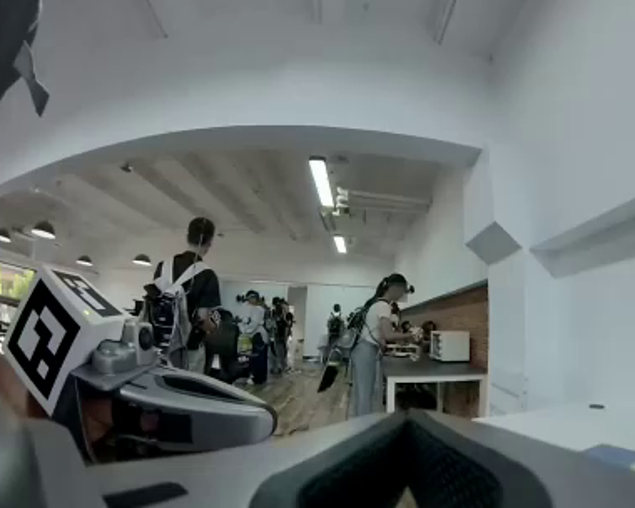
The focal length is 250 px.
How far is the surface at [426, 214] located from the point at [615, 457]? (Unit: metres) around 3.51 metres
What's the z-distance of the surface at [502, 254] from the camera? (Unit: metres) around 1.15 metres
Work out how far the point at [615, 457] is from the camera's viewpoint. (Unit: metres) around 0.17 metres
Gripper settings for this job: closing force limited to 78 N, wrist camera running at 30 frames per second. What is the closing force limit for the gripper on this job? The gripper's closing force is limited to 78 N.
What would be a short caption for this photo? People wearing backpack gear in a white-walled workspace
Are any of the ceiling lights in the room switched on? Yes, they are lit.
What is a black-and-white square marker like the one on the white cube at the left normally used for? Helping cameras track position and orientation
